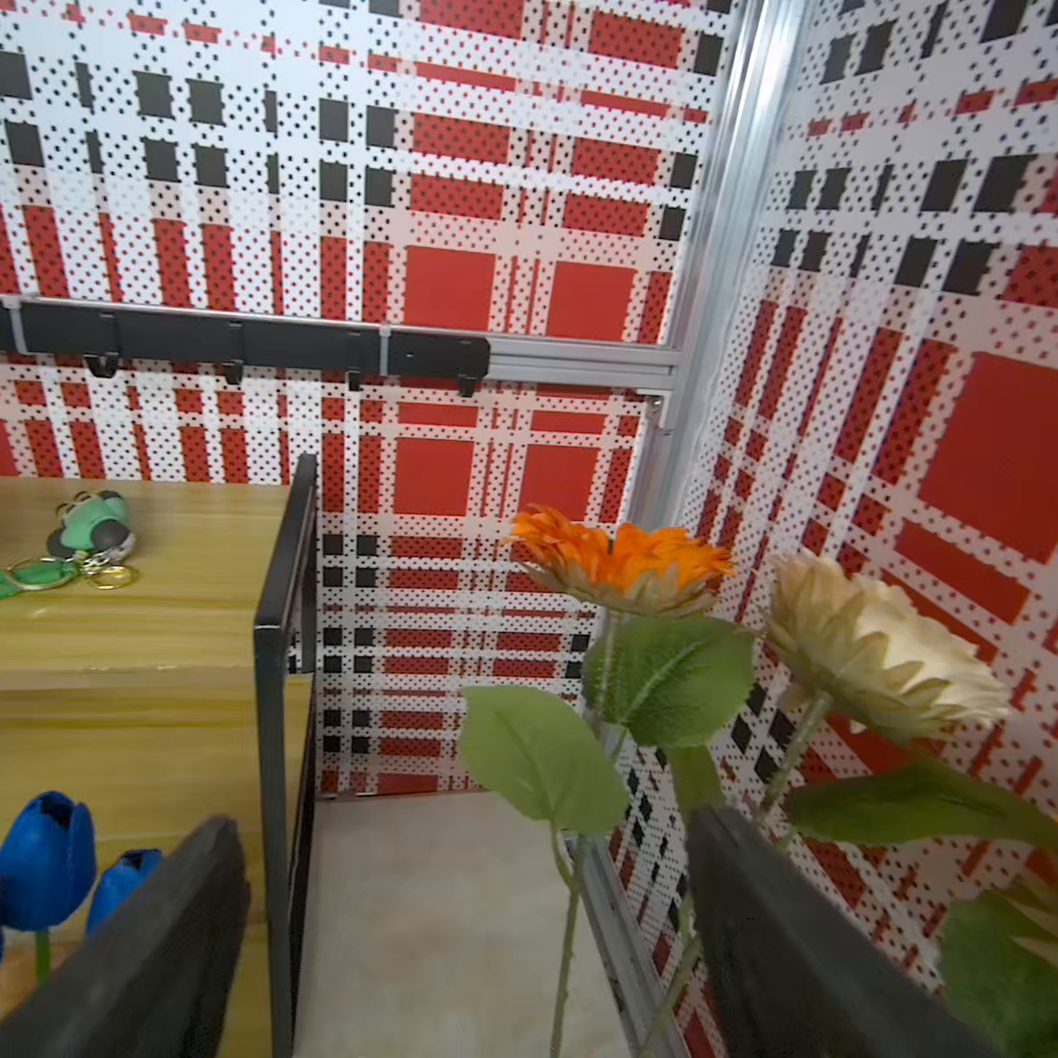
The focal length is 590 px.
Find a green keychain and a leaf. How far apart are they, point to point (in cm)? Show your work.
Green keychain: at (89, 541), depth ≈ 33.5 cm
Leaf: at (530, 751), depth ≈ 25.0 cm
Gap in the image plane ≈ 25.3 cm
Depth gap = 33.5 - 25.0 = 8.5 cm
Straight-line distance = sqrt(gap in the image plane^2 + depth gap^2) = sqrt(25.3^2 + 8.5^2) = 26.7 cm
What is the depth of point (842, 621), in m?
0.22
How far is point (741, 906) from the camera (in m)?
0.08
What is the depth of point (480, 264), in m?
0.45
